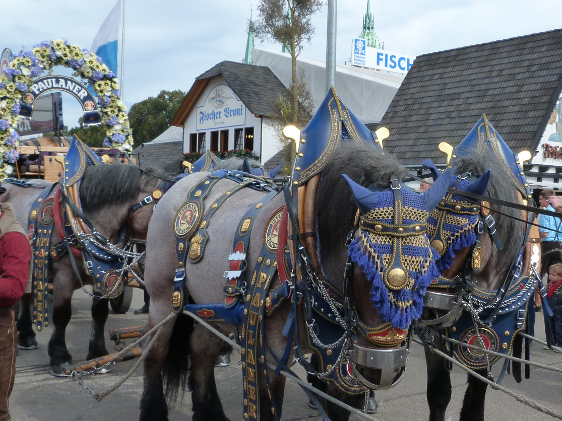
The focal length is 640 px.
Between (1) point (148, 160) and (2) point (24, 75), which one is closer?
(2) point (24, 75)

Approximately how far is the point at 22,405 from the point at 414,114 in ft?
45.0

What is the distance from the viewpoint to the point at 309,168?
3.11m

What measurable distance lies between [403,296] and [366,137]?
3.54ft

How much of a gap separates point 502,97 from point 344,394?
1384 centimetres

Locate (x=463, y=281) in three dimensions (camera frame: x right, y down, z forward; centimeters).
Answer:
(105, 41, 362)

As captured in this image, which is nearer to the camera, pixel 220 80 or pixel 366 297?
pixel 366 297

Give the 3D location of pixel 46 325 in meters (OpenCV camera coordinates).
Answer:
(-2.04, 1.00, 5.93)

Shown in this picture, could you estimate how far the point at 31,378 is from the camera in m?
5.93

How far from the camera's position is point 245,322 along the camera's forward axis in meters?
3.23

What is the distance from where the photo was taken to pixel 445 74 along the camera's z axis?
1738 cm

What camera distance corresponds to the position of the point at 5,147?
903cm

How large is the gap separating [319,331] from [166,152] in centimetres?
3028

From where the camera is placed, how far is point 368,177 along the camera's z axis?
9.50 feet

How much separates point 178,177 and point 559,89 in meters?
11.4

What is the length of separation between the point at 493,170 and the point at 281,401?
6.26 ft

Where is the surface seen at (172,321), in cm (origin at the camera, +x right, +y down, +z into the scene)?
(-69, 72, 427)

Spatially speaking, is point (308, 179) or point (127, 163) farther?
point (127, 163)

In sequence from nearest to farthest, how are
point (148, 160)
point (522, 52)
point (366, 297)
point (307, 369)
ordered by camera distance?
1. point (366, 297)
2. point (307, 369)
3. point (522, 52)
4. point (148, 160)

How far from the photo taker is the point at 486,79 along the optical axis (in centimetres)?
1620

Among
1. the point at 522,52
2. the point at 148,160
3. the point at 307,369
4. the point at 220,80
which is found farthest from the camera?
the point at 148,160

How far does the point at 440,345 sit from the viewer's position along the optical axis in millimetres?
3811

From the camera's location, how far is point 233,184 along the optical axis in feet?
14.5
